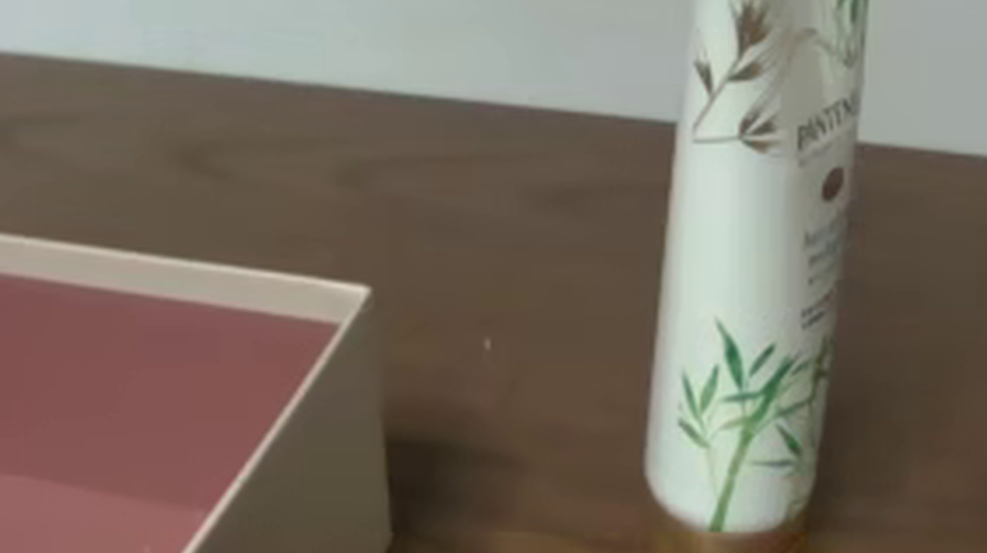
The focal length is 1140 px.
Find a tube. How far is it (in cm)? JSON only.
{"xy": [768, 201], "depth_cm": 26.6}
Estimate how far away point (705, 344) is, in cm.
28.8
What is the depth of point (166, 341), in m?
0.317
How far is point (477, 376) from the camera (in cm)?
42.1
